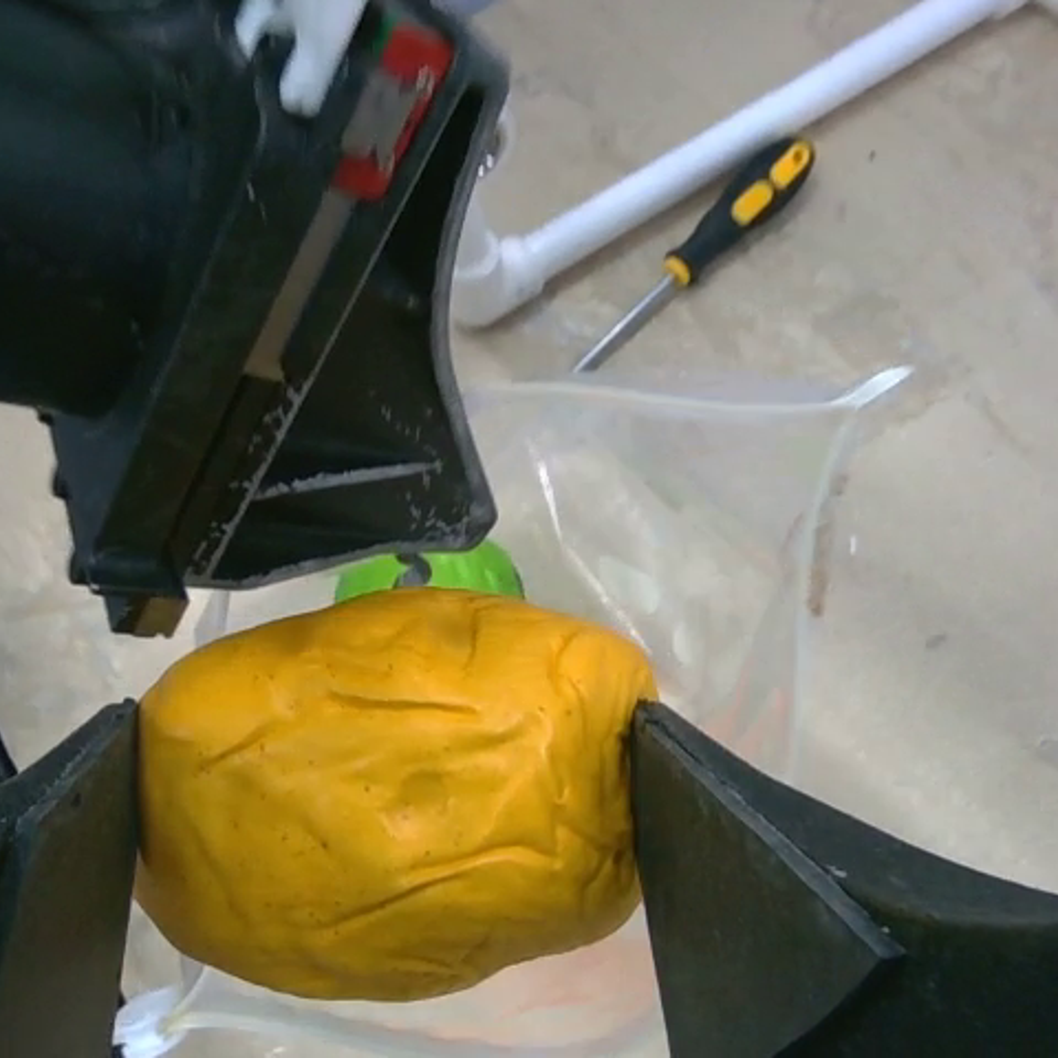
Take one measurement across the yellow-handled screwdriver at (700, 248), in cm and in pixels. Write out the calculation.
Actual size: about 16.7 cm
Endpoints: (577, 372), (808, 141)
Apparent size = sqrt((808 - 577)^2 + (372 - 141)^2) = 327 px
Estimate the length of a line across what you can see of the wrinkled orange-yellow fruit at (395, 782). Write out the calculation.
Actual size: about 5.4 cm
Endpoints: (392, 999), (398, 589)
Apparent size = sqrt((398 - 392)^2 + (999 - 589)^2) = 410 px
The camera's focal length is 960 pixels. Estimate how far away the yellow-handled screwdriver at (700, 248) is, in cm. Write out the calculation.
Distance = focal length * actual size / apparent size = 960 * 16.7 / 327 = 49.0 cm
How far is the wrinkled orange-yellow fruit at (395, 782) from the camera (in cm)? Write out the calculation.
Distance = focal length * actual size / apparent size = 960 * 5.4 / 410 = 12.6 cm
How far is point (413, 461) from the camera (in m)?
0.187
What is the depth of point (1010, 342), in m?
0.448
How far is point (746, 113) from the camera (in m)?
0.507
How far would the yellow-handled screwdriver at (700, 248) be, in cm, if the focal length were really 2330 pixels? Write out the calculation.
Distance = focal length * actual size / apparent size = 2330 * 16.7 / 327 = 119.0 cm
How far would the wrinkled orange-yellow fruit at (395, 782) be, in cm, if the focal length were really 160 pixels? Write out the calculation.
Distance = focal length * actual size / apparent size = 160 * 5.4 / 410 = 2.1 cm
